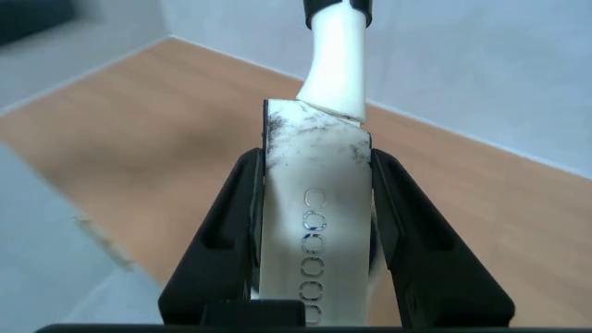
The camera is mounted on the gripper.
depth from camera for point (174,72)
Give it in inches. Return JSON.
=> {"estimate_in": 38.4}
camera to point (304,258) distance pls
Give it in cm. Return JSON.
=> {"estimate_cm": 12.9}
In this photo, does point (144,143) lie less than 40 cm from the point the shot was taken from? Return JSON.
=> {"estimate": false}
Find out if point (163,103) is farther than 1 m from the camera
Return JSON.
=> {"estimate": false}
